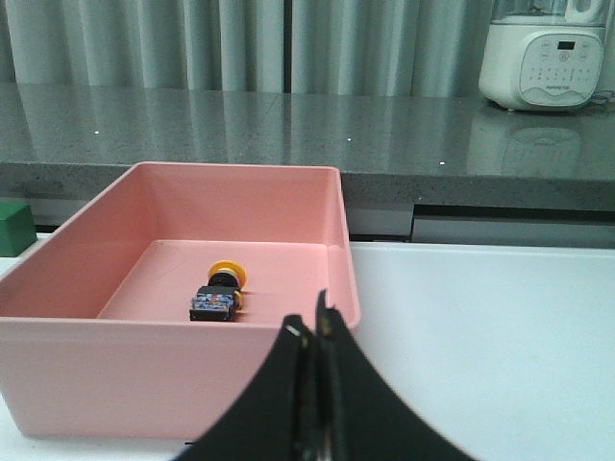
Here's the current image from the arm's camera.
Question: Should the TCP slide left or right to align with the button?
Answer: left

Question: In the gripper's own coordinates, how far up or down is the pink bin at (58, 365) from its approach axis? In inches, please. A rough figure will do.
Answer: down: 5

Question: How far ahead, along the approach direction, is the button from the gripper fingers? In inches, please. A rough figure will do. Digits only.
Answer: 11

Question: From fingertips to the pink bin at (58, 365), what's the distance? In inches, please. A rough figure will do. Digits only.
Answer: 10

